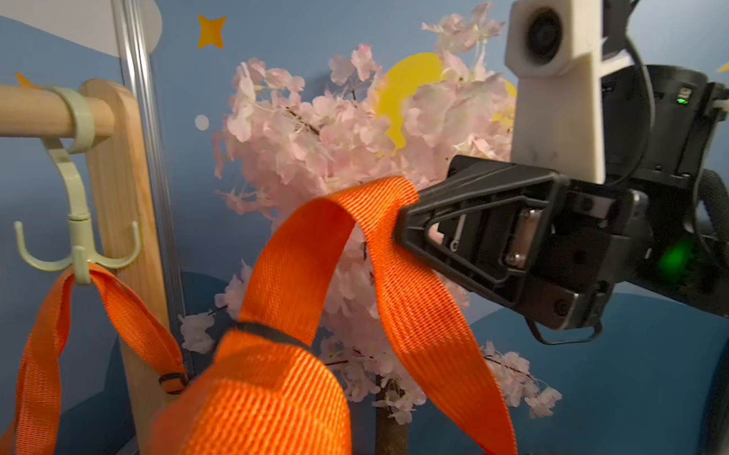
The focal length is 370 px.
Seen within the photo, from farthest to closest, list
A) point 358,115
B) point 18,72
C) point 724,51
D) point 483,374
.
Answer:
point 724,51, point 18,72, point 358,115, point 483,374

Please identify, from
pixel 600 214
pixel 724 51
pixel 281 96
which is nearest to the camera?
pixel 600 214

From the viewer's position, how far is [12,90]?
0.219m

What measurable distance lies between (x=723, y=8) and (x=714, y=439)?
632 mm

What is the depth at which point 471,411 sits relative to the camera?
0.160 m

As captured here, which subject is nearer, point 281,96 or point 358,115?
point 281,96

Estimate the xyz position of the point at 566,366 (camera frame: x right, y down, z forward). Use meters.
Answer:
(0.355, 0.233, 0.658)

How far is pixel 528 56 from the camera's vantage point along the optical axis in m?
0.206

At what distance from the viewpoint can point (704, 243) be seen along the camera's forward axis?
245 millimetres

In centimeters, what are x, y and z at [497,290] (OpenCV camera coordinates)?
(6.8, 3.2, 19.4)

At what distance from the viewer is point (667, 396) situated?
2.132 feet

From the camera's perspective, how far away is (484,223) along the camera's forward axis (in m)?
0.192

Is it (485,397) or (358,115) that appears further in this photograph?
(358,115)

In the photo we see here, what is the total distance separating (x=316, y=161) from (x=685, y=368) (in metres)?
0.717

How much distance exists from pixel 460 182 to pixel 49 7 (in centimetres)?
60.0

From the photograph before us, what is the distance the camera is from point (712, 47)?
54.1 centimetres

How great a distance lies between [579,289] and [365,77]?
18.32 inches

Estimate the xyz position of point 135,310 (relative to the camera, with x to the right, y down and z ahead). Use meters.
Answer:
(-0.187, 0.064, 0.292)

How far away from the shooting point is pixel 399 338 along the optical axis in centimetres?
16.1

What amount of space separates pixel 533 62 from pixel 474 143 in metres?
0.139

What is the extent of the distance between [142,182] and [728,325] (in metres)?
0.850

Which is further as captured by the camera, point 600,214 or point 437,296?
point 600,214

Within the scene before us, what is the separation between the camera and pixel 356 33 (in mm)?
597
